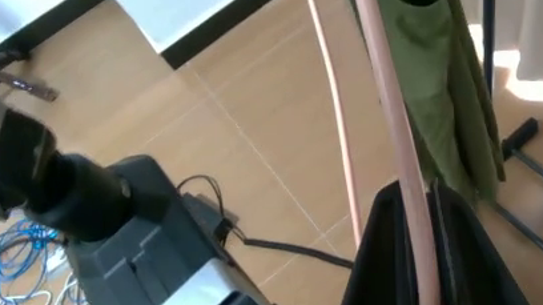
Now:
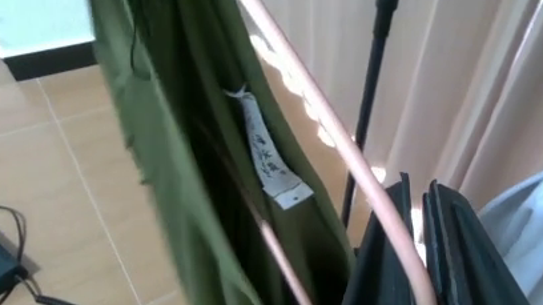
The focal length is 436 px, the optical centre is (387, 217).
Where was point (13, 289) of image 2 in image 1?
[227, 237]
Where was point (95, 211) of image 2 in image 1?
[263, 162]
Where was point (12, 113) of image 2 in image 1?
[180, 98]
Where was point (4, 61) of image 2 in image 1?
[161, 56]
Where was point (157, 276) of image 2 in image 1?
[328, 206]
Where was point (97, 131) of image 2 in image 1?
[244, 92]
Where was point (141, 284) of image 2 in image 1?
[317, 215]
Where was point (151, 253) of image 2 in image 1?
[317, 187]
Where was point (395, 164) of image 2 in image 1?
[530, 36]
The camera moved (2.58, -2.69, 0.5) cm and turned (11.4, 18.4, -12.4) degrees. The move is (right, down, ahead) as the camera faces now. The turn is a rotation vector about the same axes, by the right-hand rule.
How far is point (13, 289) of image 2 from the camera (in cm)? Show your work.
Match in image 1: (227, 237)
Lens distortion: too large to triangulate
Estimated depth ≈ 110.8 cm
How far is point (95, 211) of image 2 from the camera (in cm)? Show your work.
Match in image 1: (263, 162)
Lens distortion: small
Without the rotation = (263, 162) rotated by (-11.4, -18.4, 12.4) degrees = (102, 202)
Disparity in y = 202 - 211 = -9 px, too small to triangulate
Estimated depth ≈ 128.4 cm
